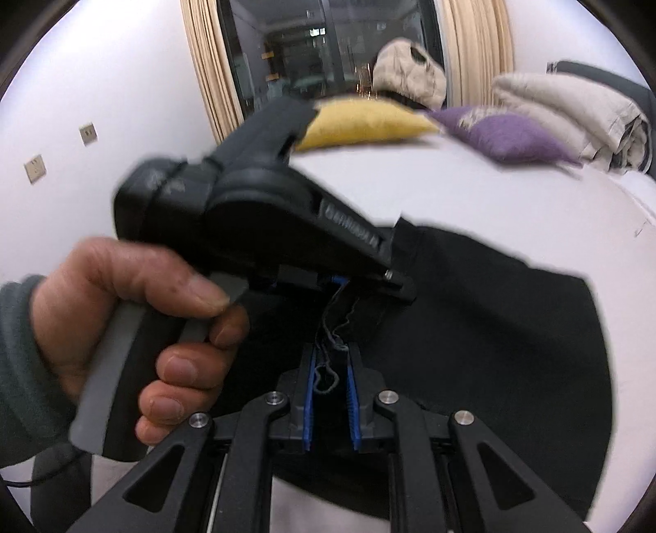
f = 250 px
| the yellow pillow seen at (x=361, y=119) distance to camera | 53.1 cm |
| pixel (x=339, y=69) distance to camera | 154.0 cm |
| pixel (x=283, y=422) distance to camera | 7.1 cm |
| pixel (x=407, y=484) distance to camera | 4.3 cm |
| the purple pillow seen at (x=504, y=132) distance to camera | 42.2 cm |
